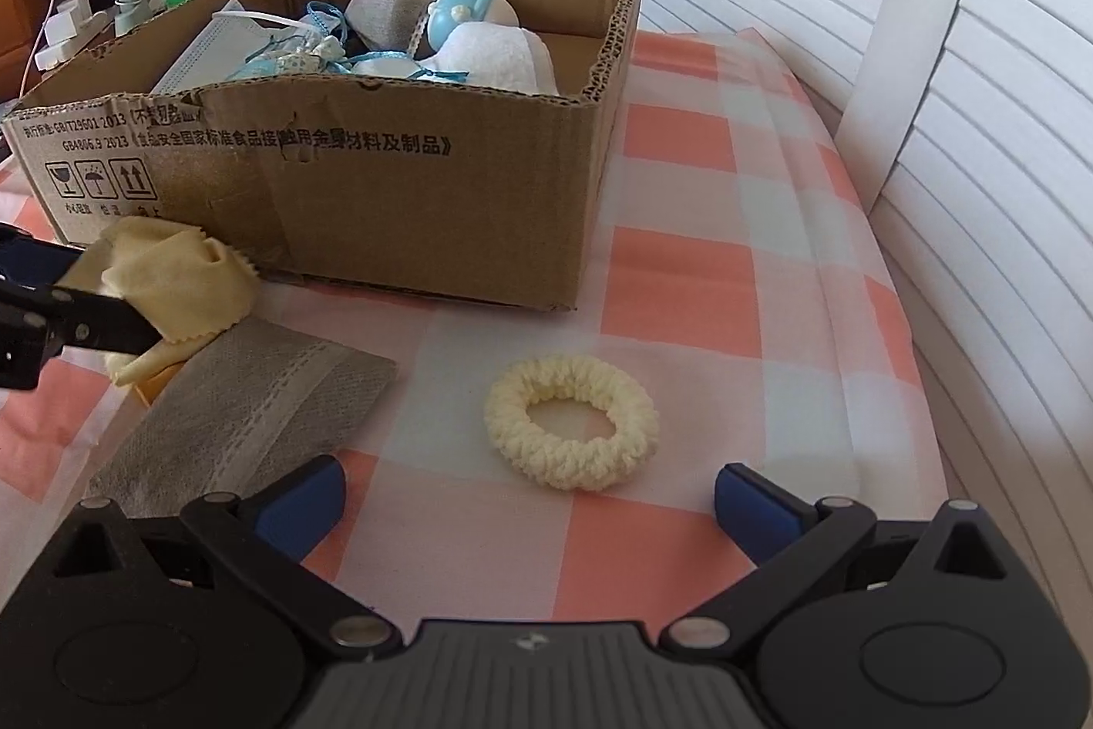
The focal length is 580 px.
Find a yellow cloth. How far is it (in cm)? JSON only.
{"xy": [193, 285], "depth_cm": 15.7}
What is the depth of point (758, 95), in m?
0.321
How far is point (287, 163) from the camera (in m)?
0.155
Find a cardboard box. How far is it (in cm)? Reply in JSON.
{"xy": [459, 191], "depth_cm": 15.4}
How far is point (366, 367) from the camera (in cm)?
16.8
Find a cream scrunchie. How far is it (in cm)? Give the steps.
Position in the image: (557, 463)
Opposite edges: (485, 423), (657, 423)
Size in the image = 657 - 485 = 172 px
True size ~ 4.8 cm
Depth = focal length * true size / size in the image = 580 * 4.8 / 172 = 16.2 cm
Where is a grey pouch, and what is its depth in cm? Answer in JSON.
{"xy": [270, 396], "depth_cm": 15.2}
